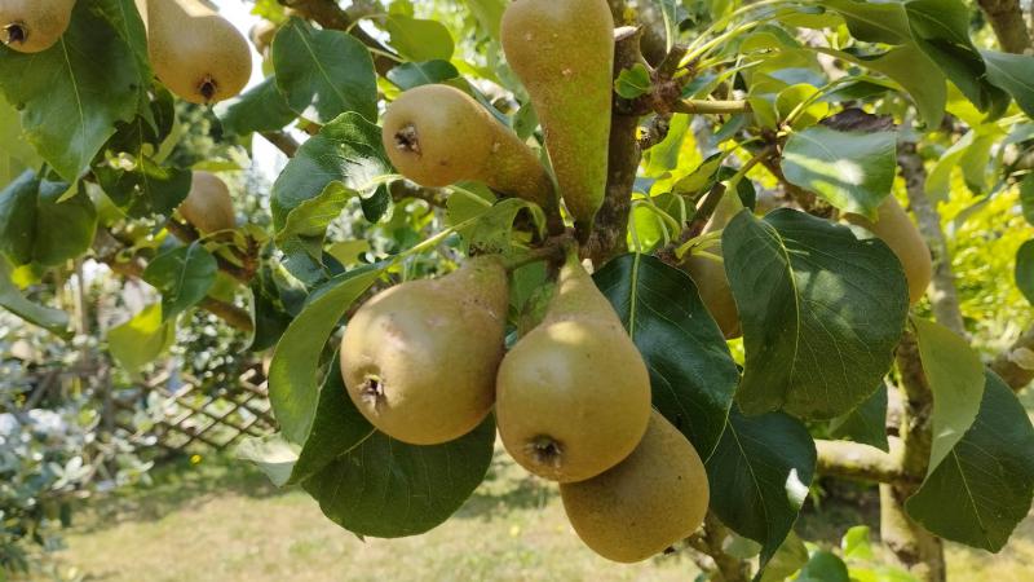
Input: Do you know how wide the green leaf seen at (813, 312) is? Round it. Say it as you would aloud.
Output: eight centimetres
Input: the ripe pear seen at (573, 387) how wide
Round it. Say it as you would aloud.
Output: six centimetres
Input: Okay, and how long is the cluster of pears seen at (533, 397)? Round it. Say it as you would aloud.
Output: sixteen centimetres
